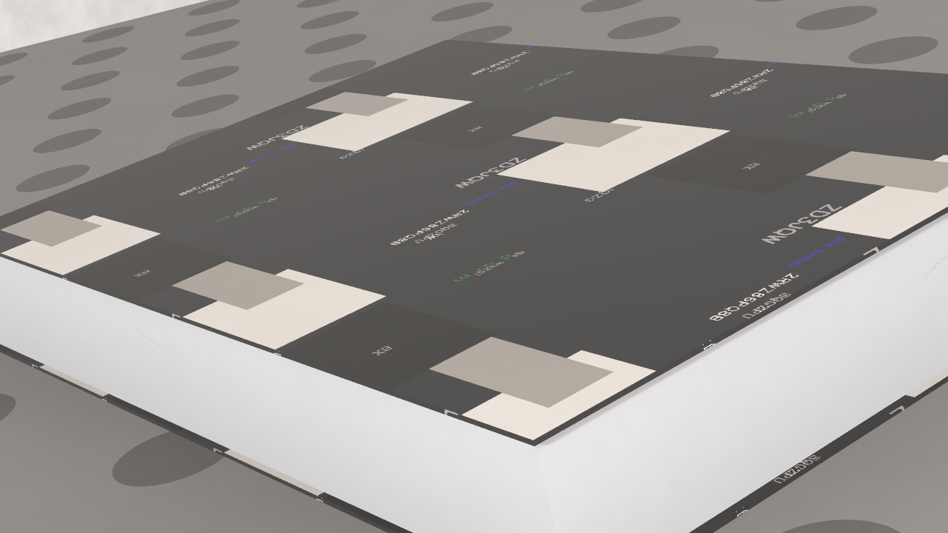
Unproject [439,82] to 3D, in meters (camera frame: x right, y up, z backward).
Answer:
(-0.009, 0.048, -0.462)

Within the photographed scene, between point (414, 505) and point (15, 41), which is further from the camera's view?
point (15, 41)

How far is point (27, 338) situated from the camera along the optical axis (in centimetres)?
41.8

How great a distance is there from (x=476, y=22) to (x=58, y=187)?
177 millimetres

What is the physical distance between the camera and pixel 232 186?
412 mm

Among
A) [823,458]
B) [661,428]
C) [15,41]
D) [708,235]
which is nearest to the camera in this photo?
[661,428]

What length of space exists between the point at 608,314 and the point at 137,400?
130 millimetres

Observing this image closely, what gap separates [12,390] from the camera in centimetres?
40.6

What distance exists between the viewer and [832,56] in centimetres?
51.2

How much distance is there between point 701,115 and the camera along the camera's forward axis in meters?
0.380

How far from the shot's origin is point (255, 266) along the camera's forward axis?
1.156 feet

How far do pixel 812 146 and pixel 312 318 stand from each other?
0.103 meters

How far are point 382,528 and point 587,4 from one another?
383 millimetres

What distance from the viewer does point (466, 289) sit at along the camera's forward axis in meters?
0.313

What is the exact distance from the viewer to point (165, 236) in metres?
0.387

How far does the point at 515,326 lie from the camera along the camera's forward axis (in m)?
0.291

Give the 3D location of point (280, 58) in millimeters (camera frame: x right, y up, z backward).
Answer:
(-75, 81, -688)

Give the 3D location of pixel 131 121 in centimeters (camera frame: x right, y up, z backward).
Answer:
(-12.4, 5.3, -64.3)

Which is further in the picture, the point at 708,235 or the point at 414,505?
the point at 708,235

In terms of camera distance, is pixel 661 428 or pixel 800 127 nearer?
pixel 661 428

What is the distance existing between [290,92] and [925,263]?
14.27 inches

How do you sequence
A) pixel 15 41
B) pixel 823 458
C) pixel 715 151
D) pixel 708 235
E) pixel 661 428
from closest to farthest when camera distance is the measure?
1. pixel 661 428
2. pixel 823 458
3. pixel 708 235
4. pixel 715 151
5. pixel 15 41

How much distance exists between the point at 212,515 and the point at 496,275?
0.222ft
